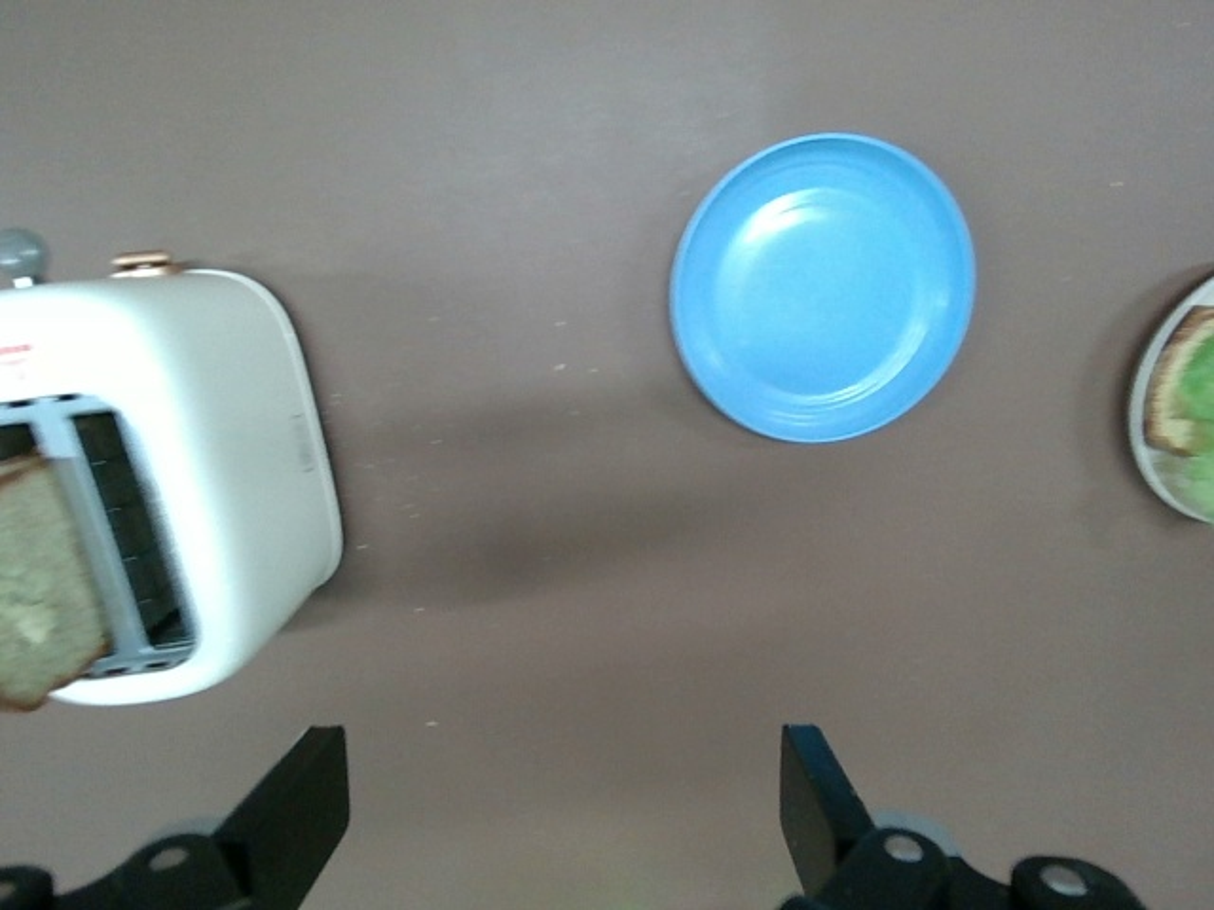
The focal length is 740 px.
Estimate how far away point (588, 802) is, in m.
0.608
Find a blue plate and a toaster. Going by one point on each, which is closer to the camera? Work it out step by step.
Blue plate: at (824, 275), depth ≈ 49.1 cm
Toaster: at (154, 378), depth ≈ 34.8 cm
Compare the depths: 34.8 < 49.1
Answer: toaster
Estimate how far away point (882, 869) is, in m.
0.100
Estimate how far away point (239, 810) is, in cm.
11.7
